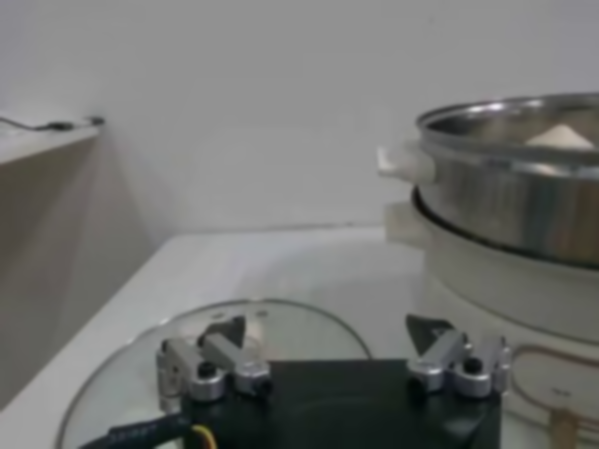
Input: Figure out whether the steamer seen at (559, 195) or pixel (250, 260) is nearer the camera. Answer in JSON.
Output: {"value": "steamer seen at (559, 195)"}
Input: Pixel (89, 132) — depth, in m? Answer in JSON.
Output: {"value_m": 0.667}
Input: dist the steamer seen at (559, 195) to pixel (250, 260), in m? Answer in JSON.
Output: {"value_m": 0.461}
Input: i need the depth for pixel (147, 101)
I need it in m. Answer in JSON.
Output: {"value_m": 0.668}
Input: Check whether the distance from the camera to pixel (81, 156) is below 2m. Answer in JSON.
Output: {"value": true}
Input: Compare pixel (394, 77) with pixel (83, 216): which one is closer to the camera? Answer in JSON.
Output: {"value": "pixel (394, 77)"}
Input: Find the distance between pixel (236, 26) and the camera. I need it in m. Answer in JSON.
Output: {"value_m": 0.610}
